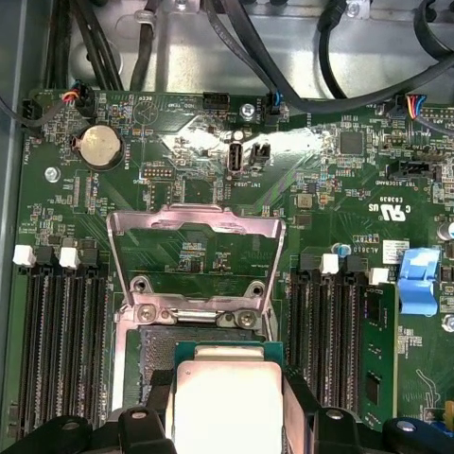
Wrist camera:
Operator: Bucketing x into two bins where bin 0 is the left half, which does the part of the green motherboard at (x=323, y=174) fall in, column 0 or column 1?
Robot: column 1
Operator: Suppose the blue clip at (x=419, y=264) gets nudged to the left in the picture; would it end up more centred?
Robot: yes
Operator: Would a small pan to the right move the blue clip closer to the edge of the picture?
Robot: no
